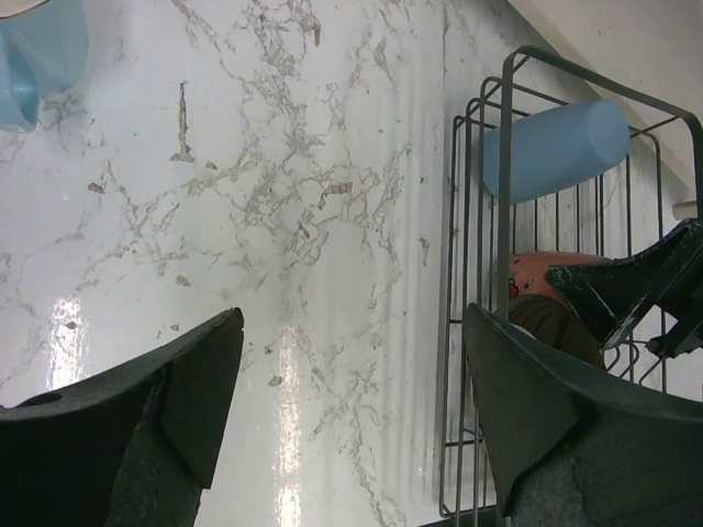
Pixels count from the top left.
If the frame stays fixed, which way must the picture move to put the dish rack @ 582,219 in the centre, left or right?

left

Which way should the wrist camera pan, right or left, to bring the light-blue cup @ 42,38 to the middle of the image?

left

